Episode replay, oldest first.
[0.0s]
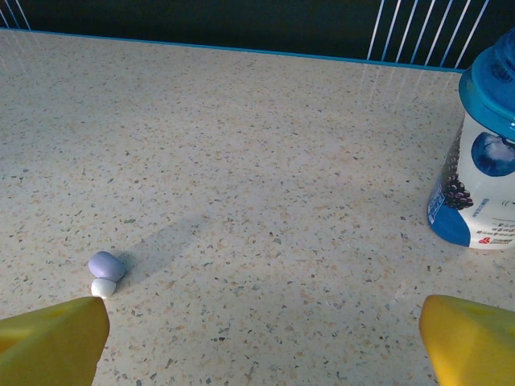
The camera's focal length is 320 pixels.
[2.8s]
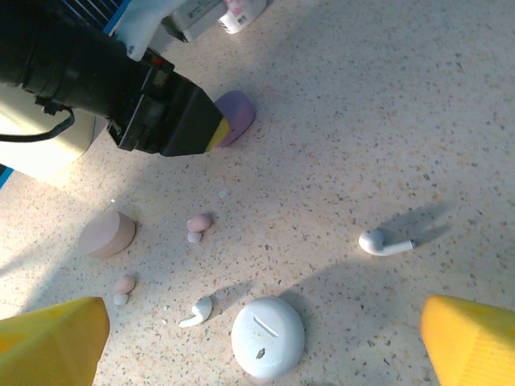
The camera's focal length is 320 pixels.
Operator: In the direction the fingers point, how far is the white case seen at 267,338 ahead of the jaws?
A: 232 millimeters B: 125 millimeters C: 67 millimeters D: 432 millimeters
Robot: C
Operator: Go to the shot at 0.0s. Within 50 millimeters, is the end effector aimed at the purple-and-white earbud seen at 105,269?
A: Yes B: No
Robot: B
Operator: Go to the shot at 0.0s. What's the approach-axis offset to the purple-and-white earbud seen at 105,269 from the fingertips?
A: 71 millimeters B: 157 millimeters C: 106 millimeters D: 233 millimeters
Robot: A
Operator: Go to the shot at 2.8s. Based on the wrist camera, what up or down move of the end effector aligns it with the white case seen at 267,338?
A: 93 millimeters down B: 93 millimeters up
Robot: A
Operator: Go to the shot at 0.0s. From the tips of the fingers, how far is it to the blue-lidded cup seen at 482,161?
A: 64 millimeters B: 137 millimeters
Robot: B
